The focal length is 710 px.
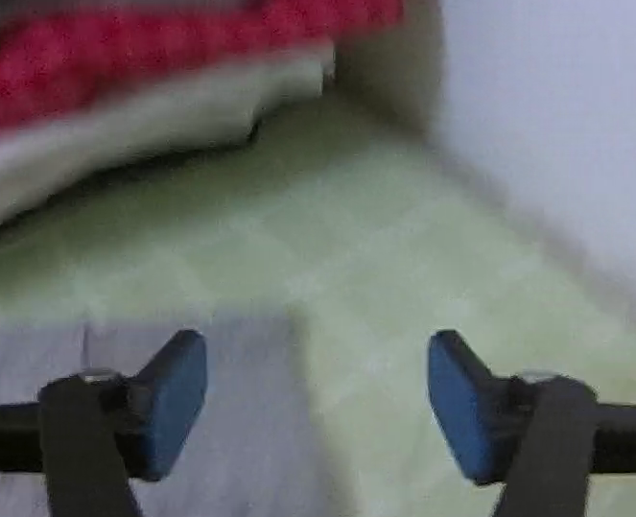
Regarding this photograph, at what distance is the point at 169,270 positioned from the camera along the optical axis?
29.3 centimetres

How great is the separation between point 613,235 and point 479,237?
6.2cm

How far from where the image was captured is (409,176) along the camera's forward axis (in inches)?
13.22

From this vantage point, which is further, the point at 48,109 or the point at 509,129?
the point at 509,129

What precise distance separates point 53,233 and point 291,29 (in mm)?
139

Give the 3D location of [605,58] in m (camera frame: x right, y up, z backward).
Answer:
(0.103, 0.069, -0.235)

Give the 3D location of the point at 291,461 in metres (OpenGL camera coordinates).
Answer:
(-0.009, -0.068, -0.235)

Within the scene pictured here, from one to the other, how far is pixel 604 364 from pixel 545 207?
0.07m

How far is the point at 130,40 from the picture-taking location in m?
0.24

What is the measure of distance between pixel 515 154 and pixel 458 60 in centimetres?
4.8

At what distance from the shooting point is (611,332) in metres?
0.27

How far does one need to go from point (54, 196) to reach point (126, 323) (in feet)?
0.27

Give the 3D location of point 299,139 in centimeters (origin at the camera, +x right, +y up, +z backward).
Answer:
(-0.9, 5.9, -35.4)

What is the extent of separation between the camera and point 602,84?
0.24m

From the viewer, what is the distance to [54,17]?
233 mm

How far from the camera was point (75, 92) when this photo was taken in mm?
242

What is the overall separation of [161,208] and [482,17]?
162 mm

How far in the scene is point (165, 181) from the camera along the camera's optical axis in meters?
0.33

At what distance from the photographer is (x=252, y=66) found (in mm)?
275

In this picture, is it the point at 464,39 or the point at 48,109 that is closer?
the point at 48,109
